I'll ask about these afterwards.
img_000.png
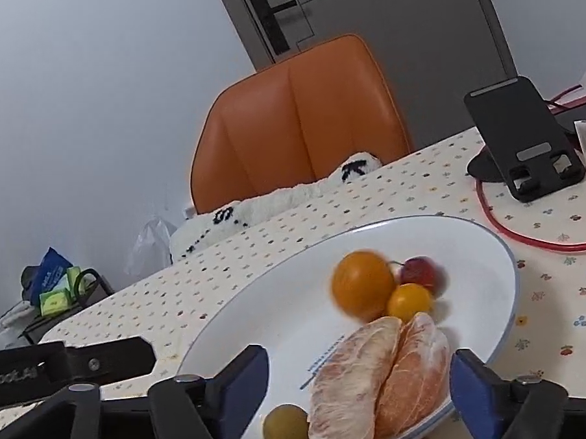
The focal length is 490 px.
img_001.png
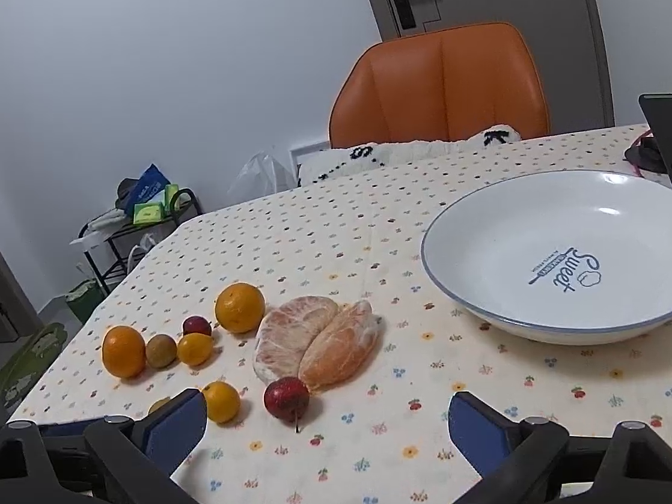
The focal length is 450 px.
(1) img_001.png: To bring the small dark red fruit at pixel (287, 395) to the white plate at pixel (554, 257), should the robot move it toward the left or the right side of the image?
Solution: right
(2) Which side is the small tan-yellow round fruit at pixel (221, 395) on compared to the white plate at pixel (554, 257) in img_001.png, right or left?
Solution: left
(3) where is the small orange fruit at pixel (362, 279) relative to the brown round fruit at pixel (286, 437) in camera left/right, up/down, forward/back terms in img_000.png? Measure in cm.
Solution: 3.6 to the right / 7.0 up / 7.4 forward
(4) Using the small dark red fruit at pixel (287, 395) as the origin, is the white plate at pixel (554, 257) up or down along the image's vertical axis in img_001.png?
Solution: up
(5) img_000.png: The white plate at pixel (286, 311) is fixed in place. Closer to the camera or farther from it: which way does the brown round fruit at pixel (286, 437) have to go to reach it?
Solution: farther
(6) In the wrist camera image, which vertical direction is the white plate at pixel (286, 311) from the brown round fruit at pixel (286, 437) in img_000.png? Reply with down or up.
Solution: up
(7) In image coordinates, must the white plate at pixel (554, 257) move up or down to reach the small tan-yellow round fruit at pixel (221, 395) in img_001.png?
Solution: down
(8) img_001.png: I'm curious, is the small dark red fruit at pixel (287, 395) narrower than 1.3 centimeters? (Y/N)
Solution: N
